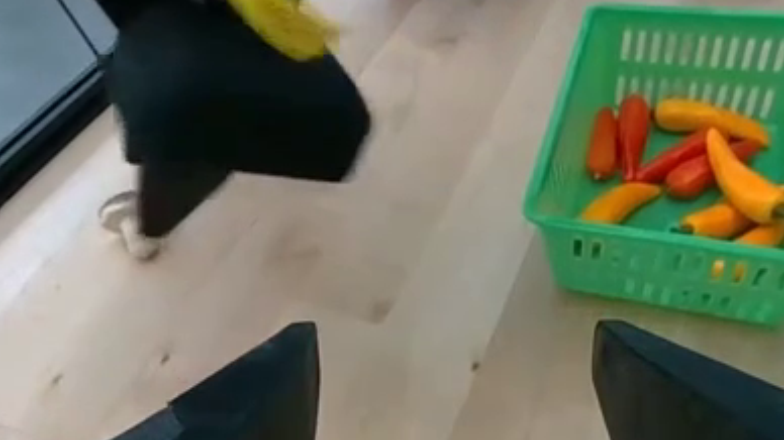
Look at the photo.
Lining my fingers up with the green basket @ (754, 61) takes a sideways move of 16 cm to the right.
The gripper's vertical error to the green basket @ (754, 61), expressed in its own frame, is 3 cm up.
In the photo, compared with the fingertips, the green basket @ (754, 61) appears higher.
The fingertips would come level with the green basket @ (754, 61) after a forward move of 23 cm.
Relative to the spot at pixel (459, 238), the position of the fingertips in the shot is lower.
